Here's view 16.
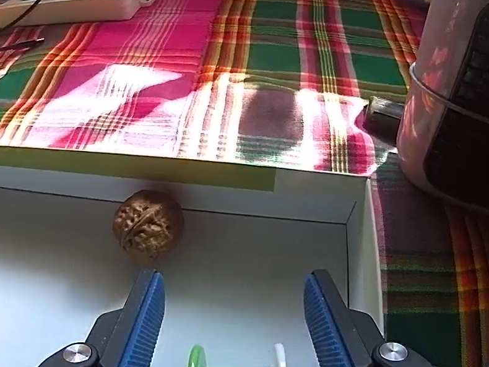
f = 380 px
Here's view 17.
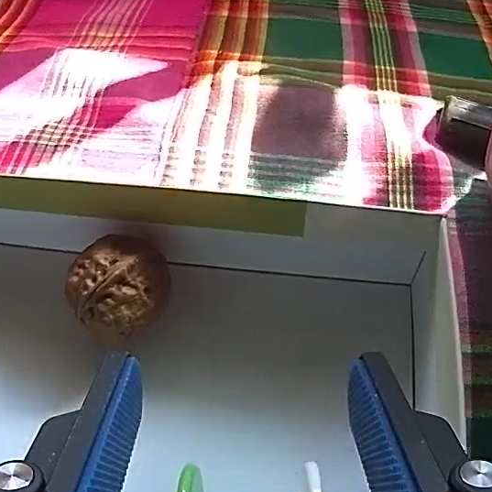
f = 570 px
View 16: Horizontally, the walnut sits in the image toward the left.
